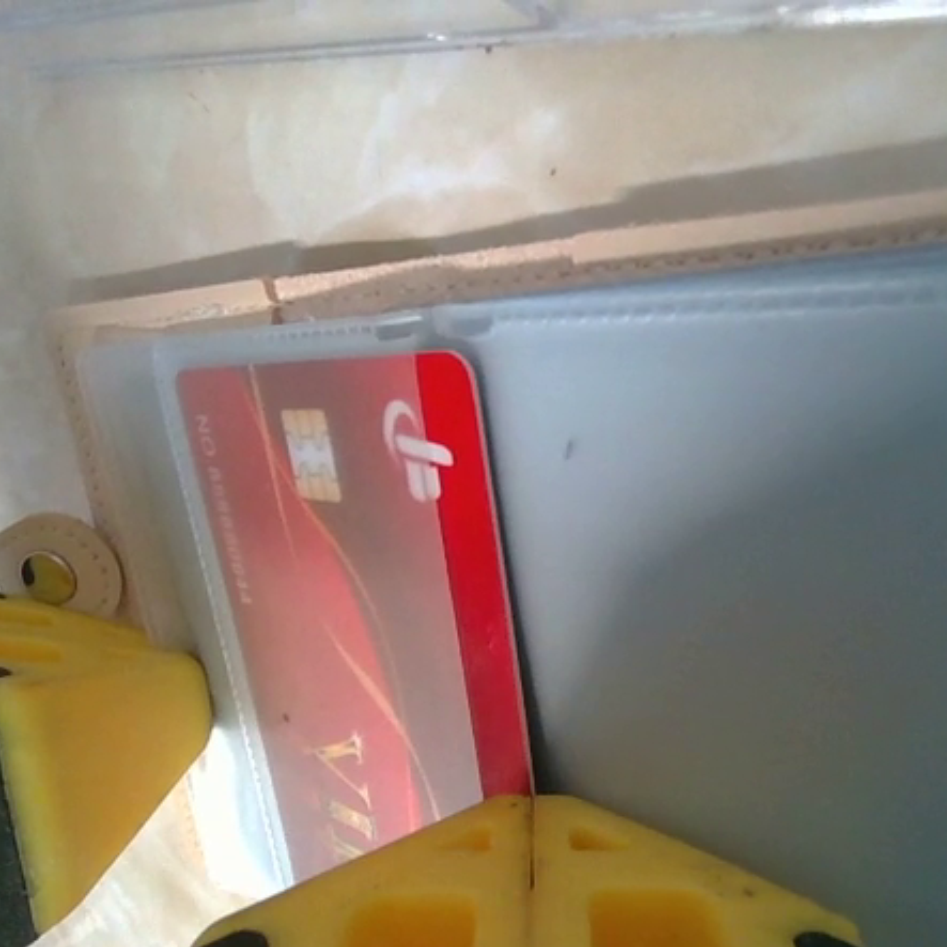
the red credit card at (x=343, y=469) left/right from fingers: 22 mm to the left
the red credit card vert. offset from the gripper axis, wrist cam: 36 mm up
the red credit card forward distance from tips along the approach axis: 21 mm
